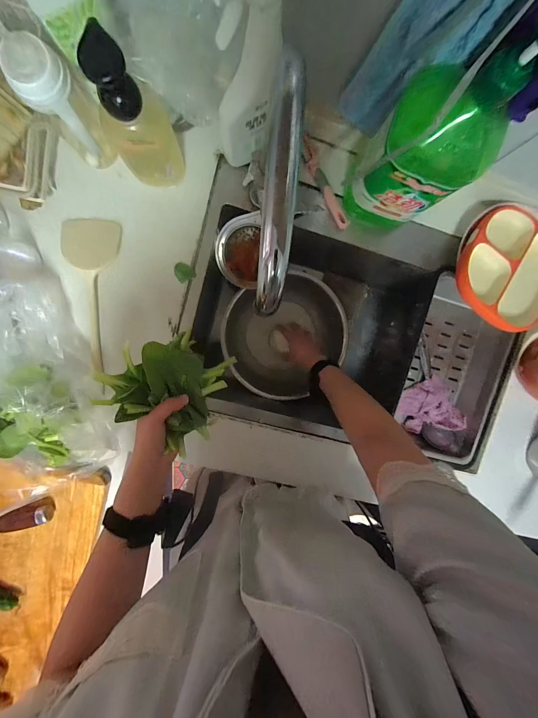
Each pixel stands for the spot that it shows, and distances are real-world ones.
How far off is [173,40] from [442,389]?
725mm

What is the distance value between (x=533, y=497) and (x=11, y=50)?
107.5 cm

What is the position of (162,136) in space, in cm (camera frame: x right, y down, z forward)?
(-14.7, -30.6, 37.9)

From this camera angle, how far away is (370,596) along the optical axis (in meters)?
0.19

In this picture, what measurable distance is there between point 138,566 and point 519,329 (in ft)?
2.25

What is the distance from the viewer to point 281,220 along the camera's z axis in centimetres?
20.0

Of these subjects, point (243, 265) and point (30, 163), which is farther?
point (243, 265)

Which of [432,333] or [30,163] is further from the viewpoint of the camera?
[432,333]

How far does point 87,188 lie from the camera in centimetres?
45.8

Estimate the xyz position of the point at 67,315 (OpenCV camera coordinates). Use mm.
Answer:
(-343, -74, 467)

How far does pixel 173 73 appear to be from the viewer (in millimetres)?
357

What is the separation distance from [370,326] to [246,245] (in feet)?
1.28

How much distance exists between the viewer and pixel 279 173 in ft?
0.63

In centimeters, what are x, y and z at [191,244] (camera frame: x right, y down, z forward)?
(-13.6, -20.1, 48.3)

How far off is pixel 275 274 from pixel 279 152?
0.08 m

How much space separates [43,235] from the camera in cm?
45.8

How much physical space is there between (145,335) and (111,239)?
0.17 metres

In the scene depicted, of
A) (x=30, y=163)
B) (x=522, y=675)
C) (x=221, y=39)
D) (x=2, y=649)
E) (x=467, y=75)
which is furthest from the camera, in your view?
(x=2, y=649)

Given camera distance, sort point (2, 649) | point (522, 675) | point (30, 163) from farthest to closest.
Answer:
point (2, 649), point (30, 163), point (522, 675)

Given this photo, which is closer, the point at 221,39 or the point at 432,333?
the point at 221,39

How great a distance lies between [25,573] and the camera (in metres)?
0.48

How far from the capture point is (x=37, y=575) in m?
0.49

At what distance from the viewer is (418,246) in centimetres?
54.6
